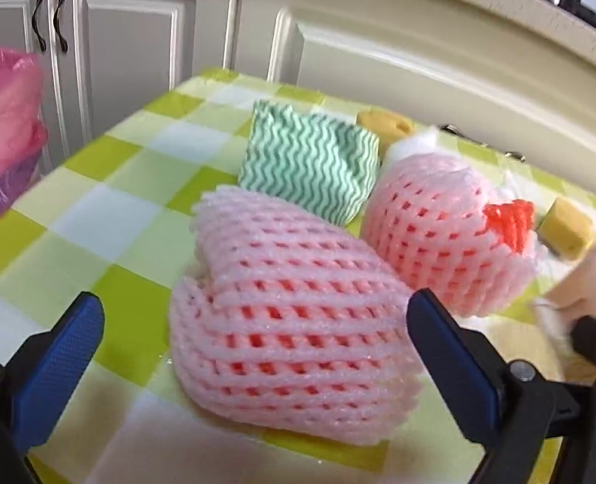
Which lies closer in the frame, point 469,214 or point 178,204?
point 469,214

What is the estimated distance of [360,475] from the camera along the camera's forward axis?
137mm

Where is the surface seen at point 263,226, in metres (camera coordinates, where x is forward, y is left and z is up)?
(0.139, 0.013, 0.006)

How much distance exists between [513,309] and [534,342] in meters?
0.030

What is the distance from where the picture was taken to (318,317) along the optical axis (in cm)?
12.1

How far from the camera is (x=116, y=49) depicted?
1.619 feet

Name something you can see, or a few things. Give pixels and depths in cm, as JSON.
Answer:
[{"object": "green zigzag cloth", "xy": [306, 163], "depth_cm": 21.6}, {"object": "checked table", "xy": [66, 229], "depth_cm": 20.0}]

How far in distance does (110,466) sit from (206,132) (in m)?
0.274

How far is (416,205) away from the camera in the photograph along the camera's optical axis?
0.141m

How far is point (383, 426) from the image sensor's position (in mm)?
128

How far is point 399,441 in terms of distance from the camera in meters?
0.152

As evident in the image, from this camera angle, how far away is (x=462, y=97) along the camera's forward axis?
16.21 inches

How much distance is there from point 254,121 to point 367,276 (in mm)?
129

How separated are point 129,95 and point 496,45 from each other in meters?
0.571

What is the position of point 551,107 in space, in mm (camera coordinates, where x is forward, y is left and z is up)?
(377, -340, 158)

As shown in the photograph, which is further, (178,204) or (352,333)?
(178,204)

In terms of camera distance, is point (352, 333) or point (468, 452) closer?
point (352, 333)

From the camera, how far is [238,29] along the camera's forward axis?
17.07 inches
